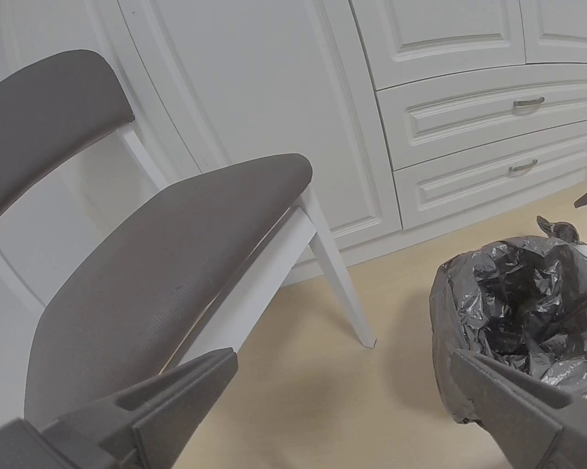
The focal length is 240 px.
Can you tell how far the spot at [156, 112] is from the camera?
about 43.6 centimeters
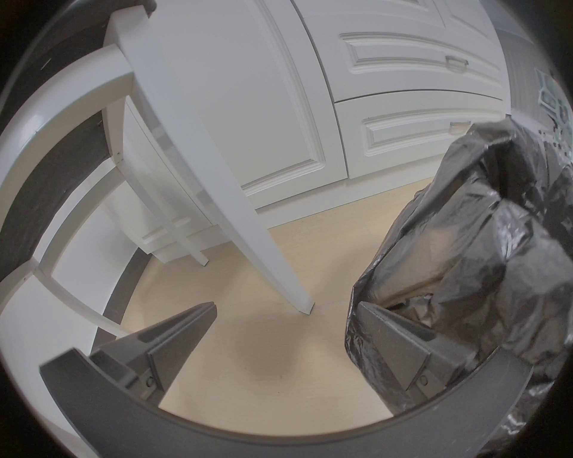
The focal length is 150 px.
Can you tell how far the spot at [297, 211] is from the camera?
about 43.2 centimeters
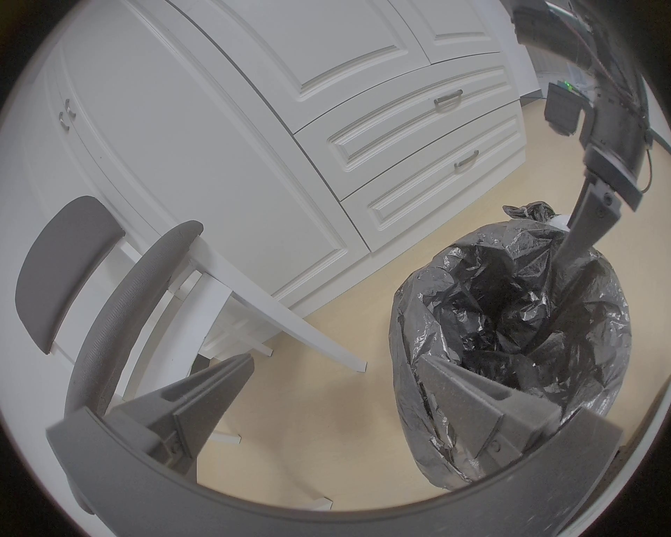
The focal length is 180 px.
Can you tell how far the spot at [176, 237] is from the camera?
about 13.5 centimeters
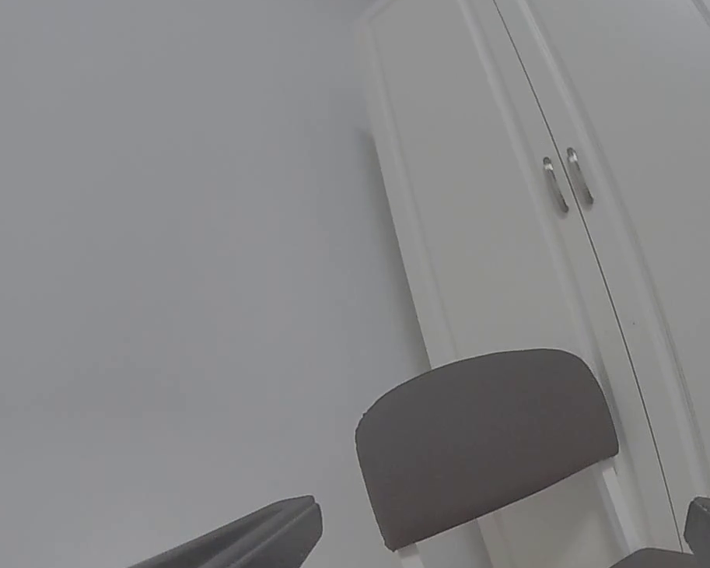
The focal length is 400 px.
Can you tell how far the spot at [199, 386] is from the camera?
about 72.1 centimeters
